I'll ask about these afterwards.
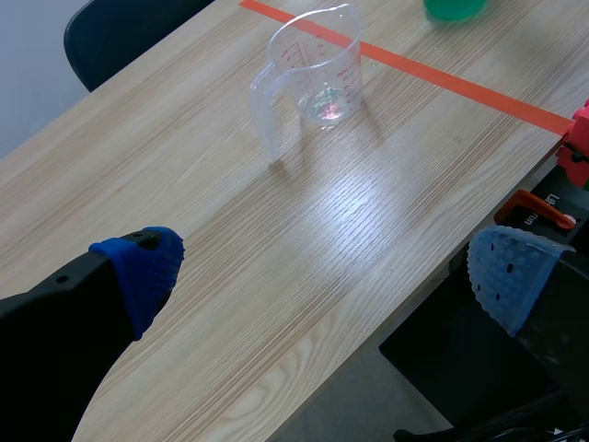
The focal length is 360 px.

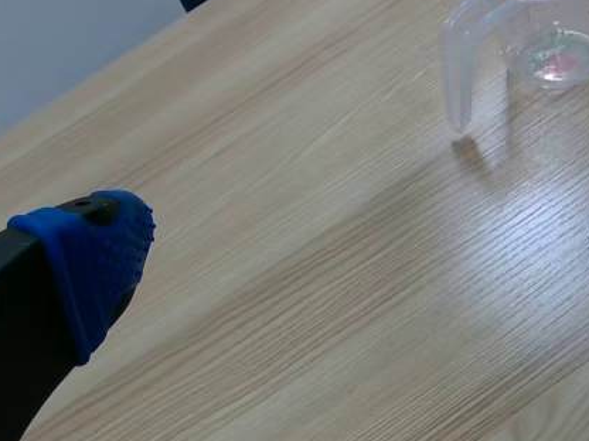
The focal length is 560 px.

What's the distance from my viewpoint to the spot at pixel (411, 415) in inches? The estimated depth of the spot at pixel (411, 415) from the camera is 11.3 inches.
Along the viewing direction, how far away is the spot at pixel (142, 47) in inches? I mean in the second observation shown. The spot at pixel (142, 47) has a depth from the camera of 25.1 inches.
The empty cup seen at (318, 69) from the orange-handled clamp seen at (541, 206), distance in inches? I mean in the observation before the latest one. The distance of the empty cup seen at (318, 69) from the orange-handled clamp seen at (541, 206) is about 14.3 inches.
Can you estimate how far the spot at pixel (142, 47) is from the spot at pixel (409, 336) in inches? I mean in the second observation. The distance separating the spot at pixel (409, 336) and the spot at pixel (142, 47) is roughly 19.0 inches.
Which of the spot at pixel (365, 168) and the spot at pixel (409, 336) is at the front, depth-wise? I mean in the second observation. Of the spot at pixel (365, 168) and the spot at pixel (409, 336), the one in front from the camera's view is the spot at pixel (409, 336).
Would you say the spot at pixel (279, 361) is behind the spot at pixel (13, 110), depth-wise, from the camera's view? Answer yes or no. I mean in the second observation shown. No.
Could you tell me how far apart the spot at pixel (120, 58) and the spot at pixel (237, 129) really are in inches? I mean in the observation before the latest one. The spot at pixel (237, 129) lies at a distance from the spot at pixel (120, 58) of about 13.1 inches.
